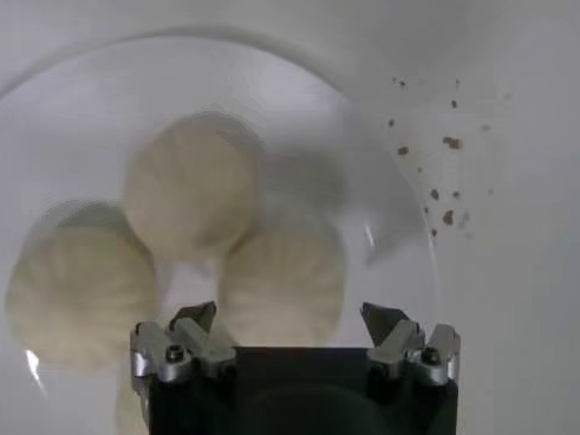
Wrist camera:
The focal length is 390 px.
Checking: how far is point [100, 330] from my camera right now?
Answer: 7.7 inches
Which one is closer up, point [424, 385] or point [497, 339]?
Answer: point [424, 385]
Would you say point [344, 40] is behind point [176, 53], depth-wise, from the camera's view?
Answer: yes
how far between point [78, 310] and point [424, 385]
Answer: 6.5 inches
